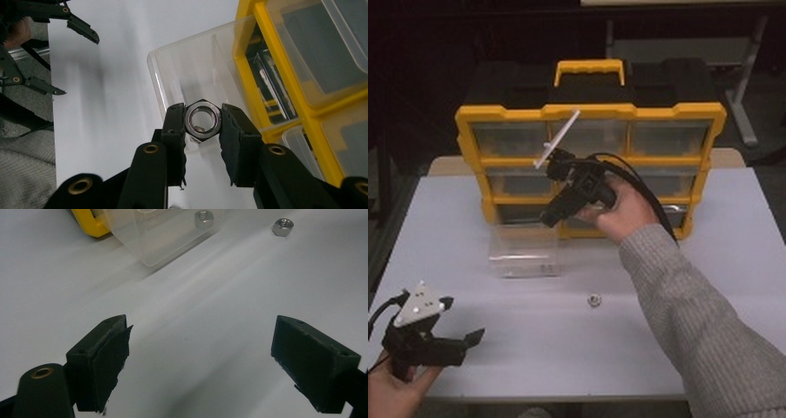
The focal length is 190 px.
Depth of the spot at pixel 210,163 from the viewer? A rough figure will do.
26 cm
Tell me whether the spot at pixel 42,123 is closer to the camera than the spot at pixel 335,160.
Nope
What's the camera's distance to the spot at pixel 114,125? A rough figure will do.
29 cm
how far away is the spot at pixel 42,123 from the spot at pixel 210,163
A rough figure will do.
54 cm
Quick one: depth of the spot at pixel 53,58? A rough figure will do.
34 cm
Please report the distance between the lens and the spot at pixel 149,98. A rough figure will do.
30 cm
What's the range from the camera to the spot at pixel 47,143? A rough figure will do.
38 cm
